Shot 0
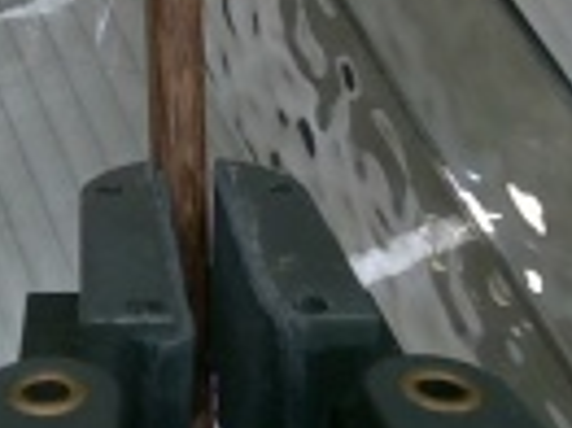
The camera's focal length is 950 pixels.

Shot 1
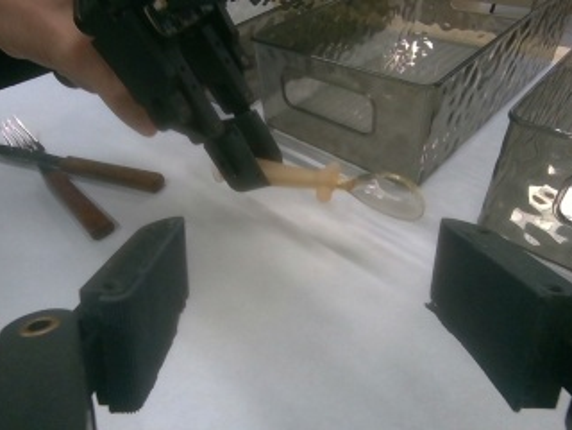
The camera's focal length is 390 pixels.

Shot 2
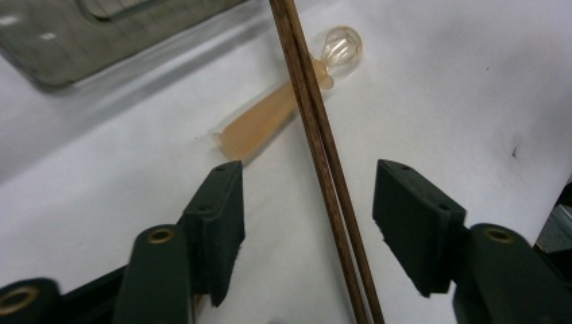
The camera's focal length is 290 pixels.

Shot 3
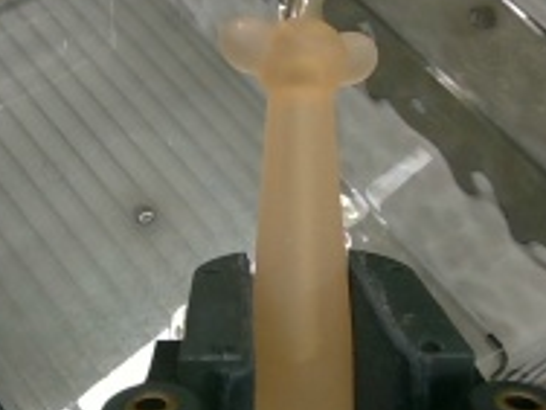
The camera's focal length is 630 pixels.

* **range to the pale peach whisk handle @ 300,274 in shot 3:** 8.3 cm
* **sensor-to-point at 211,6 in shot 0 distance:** 26.2 cm
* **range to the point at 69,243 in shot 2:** 12.7 cm
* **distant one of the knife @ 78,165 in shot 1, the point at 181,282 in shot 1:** the knife @ 78,165 in shot 1
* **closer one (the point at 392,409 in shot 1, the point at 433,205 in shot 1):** the point at 392,409 in shot 1
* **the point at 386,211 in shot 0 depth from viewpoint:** 21.4 cm
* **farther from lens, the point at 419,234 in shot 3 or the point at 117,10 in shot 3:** the point at 117,10 in shot 3
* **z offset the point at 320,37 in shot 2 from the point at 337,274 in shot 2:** 4.6 cm
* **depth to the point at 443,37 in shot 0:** 23.5 cm
